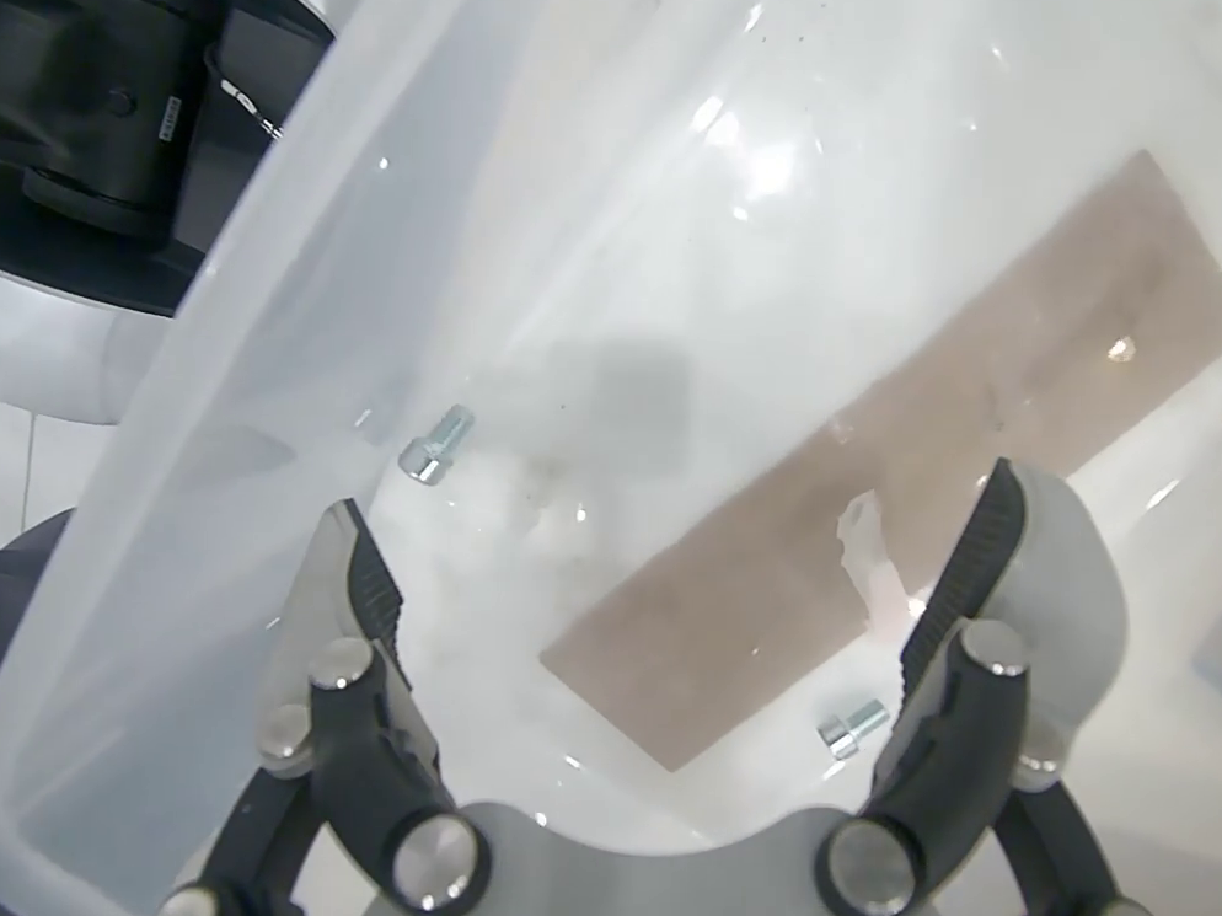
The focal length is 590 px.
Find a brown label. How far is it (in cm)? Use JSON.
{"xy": [948, 434], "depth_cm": 16.2}
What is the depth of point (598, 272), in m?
0.150
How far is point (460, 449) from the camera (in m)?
0.164
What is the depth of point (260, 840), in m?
0.067
